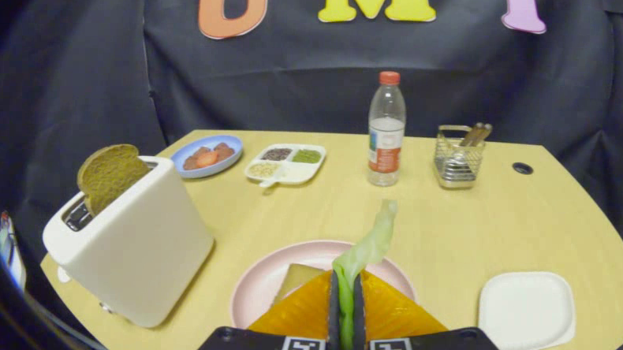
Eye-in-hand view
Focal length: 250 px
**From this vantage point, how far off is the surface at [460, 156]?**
405 mm

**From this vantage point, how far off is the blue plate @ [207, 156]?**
604 mm

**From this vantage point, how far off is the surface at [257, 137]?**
739 mm

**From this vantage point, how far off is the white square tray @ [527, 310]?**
176 mm

